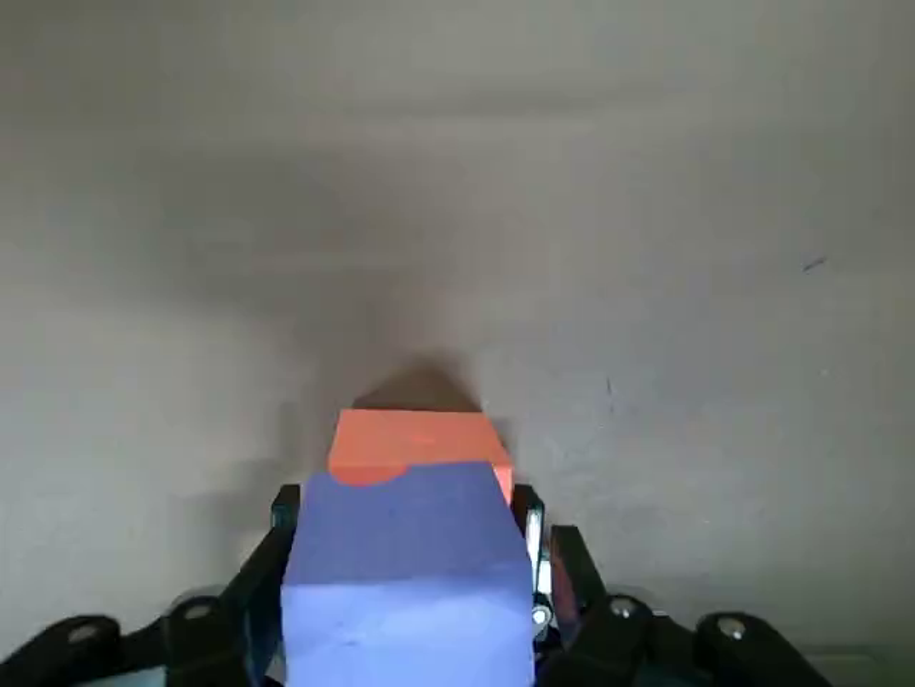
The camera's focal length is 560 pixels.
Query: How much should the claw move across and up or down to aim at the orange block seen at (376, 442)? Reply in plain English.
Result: Needs 2.0 centimeters left and 1.8 centimeters up to point at the orange block seen at (376, 442).
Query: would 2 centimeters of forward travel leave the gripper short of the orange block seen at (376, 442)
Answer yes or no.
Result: Yes
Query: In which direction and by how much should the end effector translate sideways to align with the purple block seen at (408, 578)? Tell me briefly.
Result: 0.2 centimeters left, roughly.
